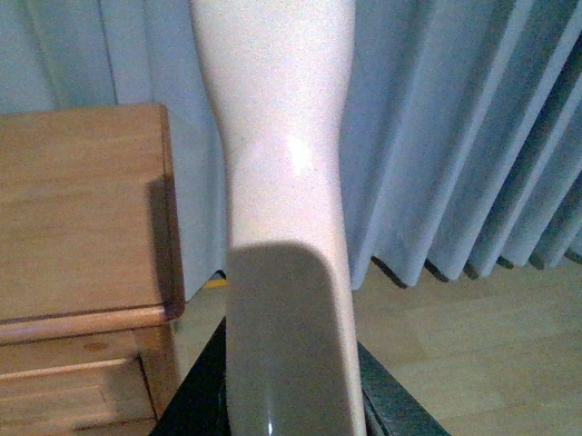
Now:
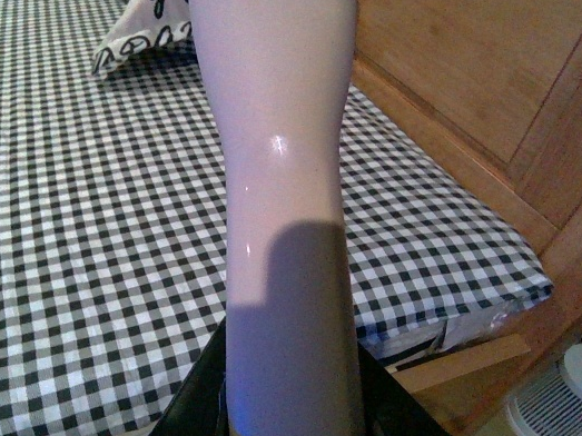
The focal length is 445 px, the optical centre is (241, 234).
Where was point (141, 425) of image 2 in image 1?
out of view
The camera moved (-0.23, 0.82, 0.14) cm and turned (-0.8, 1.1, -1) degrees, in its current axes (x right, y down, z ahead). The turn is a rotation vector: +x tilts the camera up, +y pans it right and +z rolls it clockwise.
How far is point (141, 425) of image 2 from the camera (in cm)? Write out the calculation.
Match in image 1: out of view, so can't triangulate
Estimated depth: about 35.1 cm
